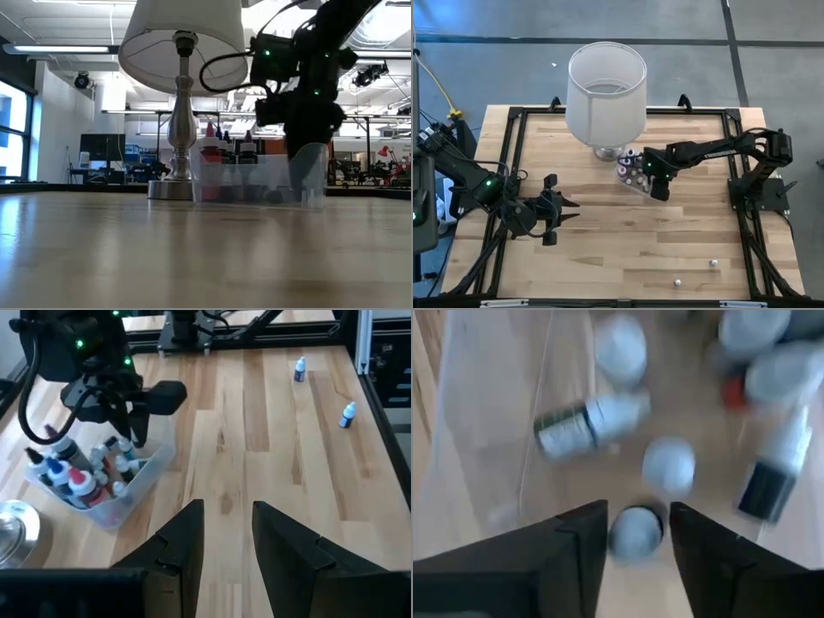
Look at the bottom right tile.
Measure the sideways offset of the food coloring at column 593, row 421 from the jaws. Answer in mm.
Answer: Left 20mm.
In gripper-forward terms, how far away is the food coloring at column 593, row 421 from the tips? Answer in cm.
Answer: 1.3cm.
